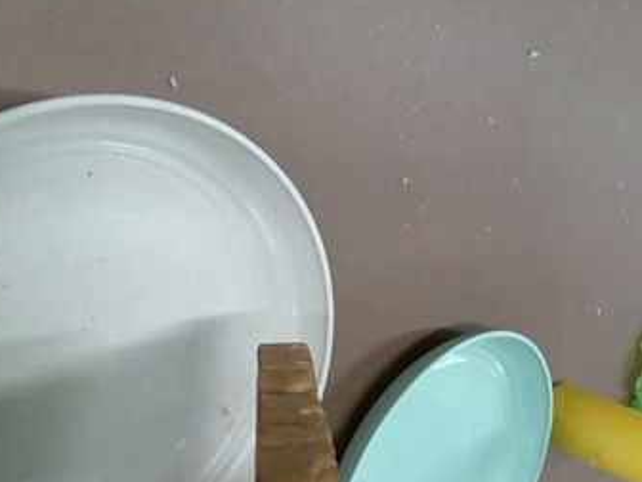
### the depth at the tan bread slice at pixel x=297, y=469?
About 14.5 centimetres from the camera.

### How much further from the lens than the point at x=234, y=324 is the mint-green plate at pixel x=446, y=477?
It's 15.8 centimetres deeper.

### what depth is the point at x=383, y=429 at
Roughly 39.1 centimetres.

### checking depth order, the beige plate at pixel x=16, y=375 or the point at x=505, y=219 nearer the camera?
the beige plate at pixel x=16, y=375

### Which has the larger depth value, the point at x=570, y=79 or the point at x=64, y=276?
I think the point at x=570, y=79.

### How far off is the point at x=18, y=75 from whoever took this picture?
Close to 23.5 centimetres.

